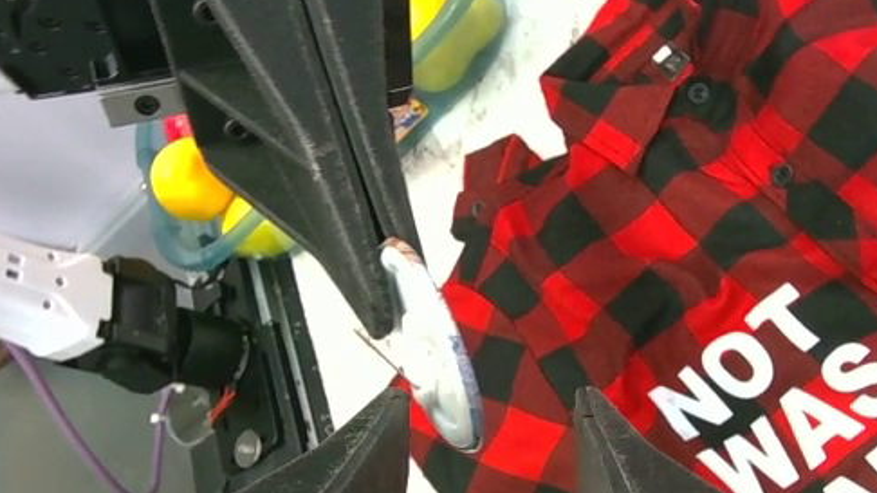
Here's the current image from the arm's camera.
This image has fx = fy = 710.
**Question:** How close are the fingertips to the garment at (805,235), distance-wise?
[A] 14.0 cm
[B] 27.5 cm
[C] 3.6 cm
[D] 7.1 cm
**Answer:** [B]

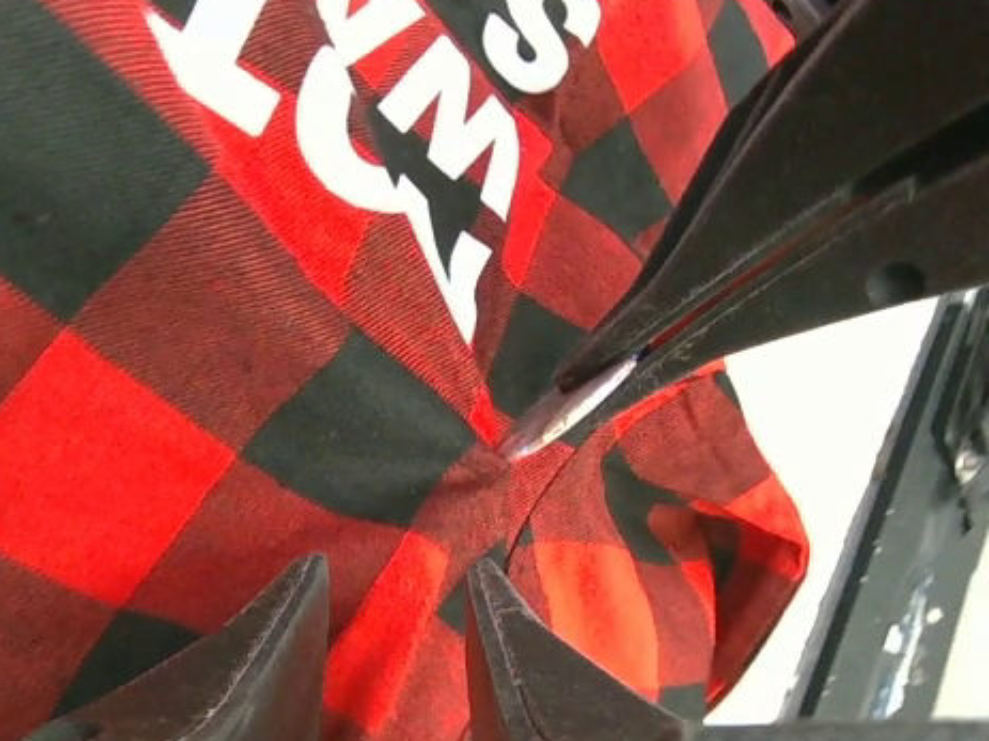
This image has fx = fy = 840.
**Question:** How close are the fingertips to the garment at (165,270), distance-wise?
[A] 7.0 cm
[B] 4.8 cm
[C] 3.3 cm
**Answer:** [A]

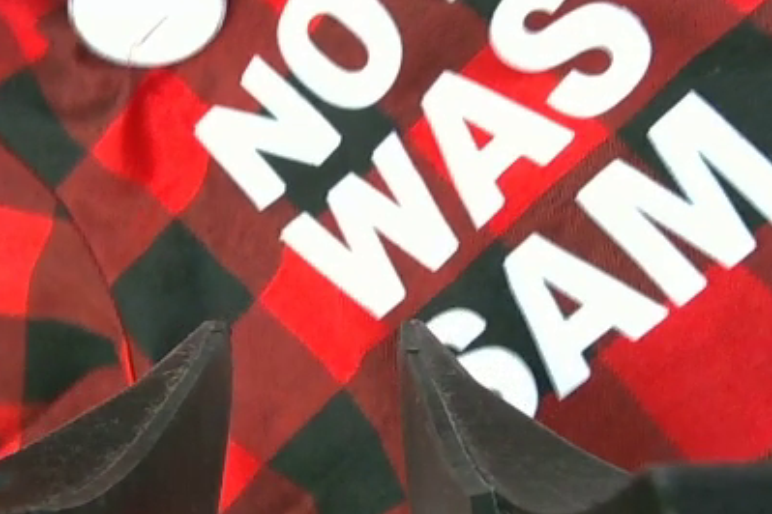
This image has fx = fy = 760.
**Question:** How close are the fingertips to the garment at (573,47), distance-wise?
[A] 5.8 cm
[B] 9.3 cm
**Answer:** [B]

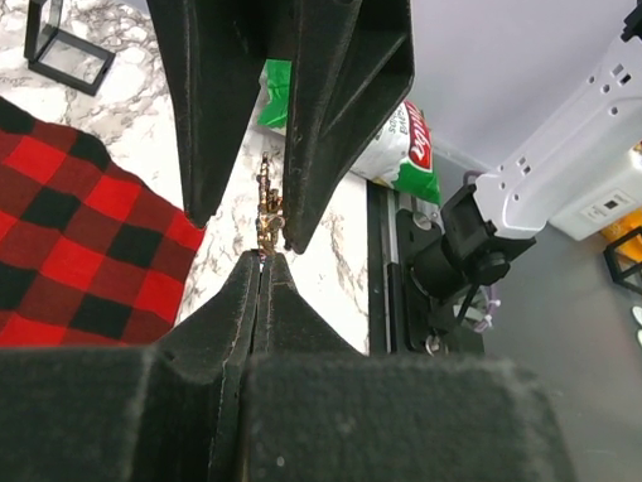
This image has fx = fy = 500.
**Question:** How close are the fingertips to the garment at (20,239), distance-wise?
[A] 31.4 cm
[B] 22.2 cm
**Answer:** [A]

